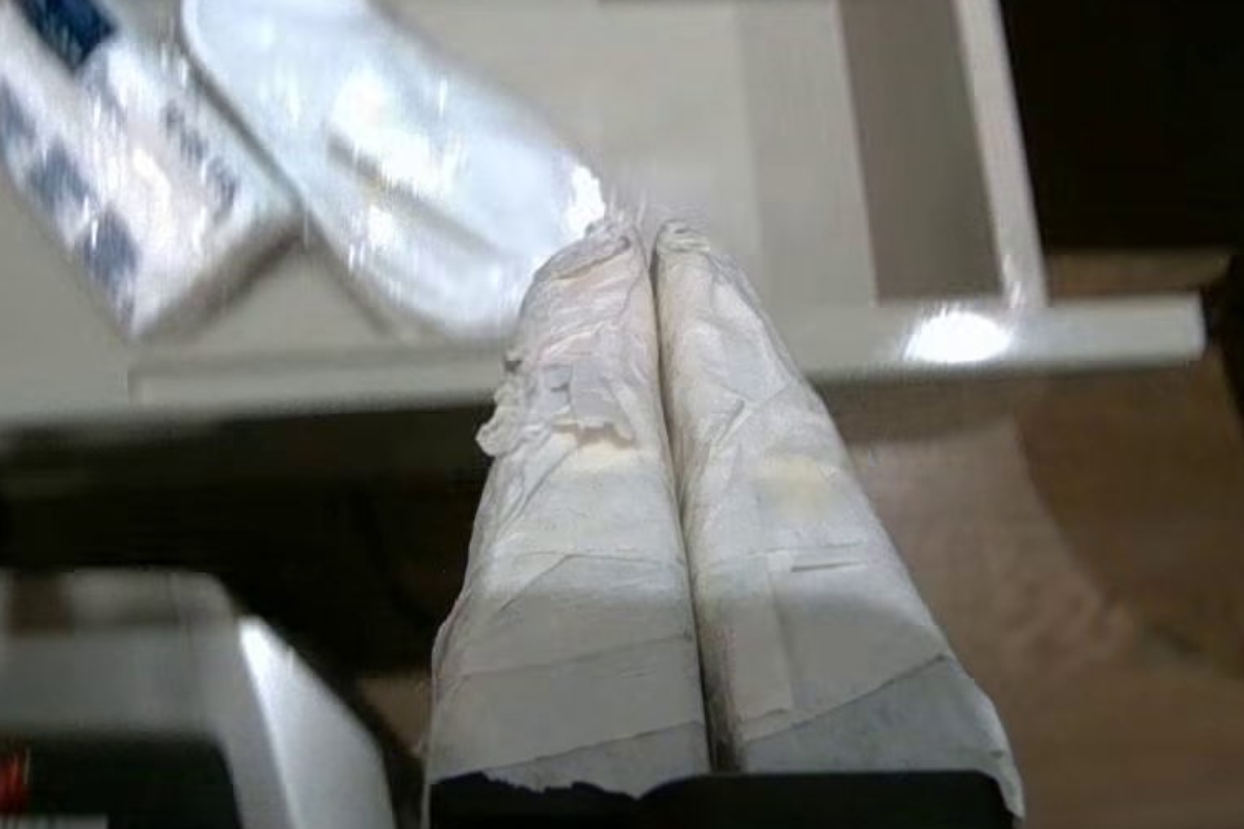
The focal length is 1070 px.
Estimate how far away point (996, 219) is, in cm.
37.9
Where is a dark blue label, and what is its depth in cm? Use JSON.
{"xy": [62, 12], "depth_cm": 53.5}
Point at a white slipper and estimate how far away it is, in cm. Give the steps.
Pixel: (444, 191)
Edges: (304, 205), (431, 48)
Size in pixels = √((431 - 304)² + (205 - 48)²) = 202 px
Actual size ≈ 9.7 cm
Distance from the camera = focal length × actual size / size in pixels = 1070 × 9.7 / 202 = 51.4 cm
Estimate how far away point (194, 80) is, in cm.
53.5
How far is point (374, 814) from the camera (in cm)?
62.9
